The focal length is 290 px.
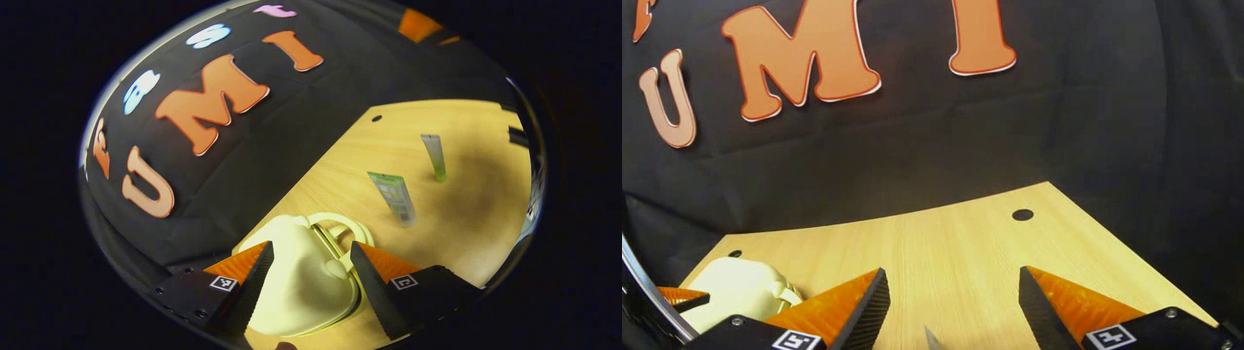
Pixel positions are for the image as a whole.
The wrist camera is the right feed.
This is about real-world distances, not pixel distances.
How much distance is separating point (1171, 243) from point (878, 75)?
1.017m

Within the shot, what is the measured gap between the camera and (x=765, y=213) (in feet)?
2.408

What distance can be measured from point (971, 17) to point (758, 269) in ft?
2.298

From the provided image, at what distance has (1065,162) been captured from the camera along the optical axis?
0.753 meters

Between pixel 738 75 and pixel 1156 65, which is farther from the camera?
pixel 1156 65

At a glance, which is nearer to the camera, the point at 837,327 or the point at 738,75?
the point at 837,327

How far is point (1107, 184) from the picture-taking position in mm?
794

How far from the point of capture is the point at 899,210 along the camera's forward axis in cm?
77.3

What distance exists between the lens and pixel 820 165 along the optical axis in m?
0.667

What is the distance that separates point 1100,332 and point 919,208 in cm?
71.2

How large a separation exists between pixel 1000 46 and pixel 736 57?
61.7 cm

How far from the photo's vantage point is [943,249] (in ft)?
1.964

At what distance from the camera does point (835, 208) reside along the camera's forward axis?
745mm

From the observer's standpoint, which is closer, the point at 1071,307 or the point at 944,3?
the point at 1071,307

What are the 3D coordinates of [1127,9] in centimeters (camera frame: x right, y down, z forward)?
(51.4, -48.6, 48.4)

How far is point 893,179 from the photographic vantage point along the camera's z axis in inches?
28.09

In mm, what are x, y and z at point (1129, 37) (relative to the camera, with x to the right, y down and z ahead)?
(530, -409, 532)

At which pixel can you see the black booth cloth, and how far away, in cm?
[1137, 89], 61.2 cm
